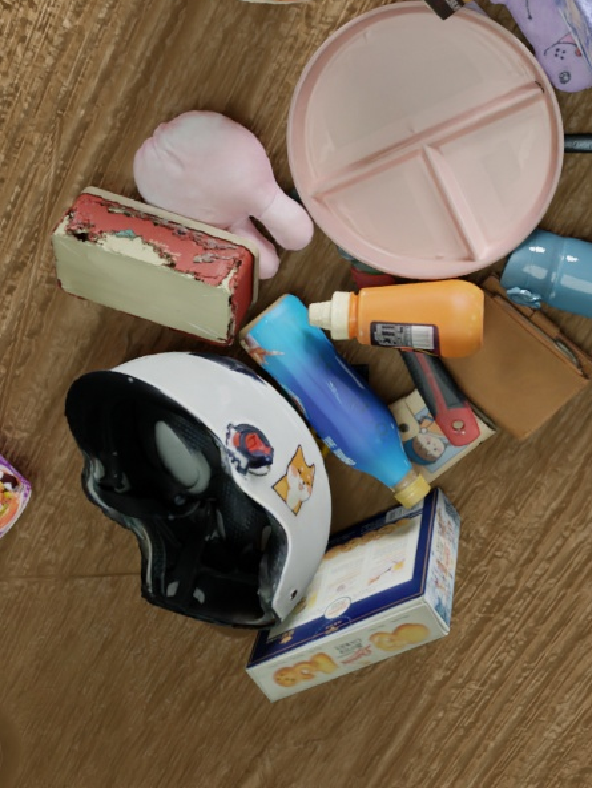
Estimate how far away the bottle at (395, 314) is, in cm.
103.4
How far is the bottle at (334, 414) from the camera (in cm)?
108.7
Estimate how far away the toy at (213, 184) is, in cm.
104.6
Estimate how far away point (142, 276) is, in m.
1.007
